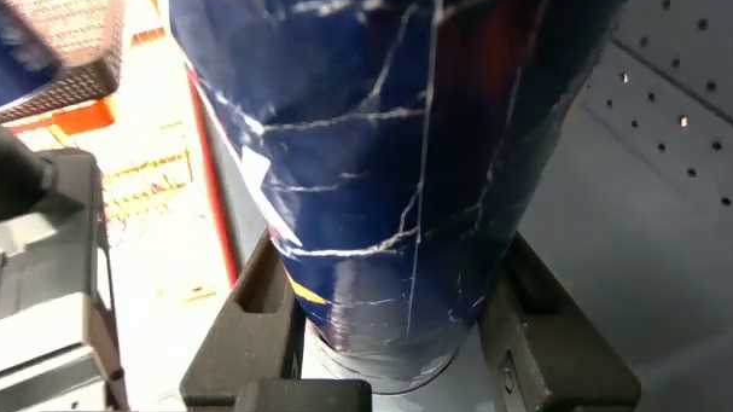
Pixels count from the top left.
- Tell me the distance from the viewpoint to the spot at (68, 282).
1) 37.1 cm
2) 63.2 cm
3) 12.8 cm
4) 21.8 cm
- 1)
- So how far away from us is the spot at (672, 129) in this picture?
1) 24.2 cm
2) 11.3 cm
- 1)
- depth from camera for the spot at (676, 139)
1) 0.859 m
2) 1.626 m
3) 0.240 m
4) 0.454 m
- 3)
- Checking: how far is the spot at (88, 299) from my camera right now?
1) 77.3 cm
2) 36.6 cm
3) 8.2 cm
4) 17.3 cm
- 2)
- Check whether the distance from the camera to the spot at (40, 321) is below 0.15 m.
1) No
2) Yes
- 1)
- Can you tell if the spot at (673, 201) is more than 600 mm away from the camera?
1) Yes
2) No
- 2)
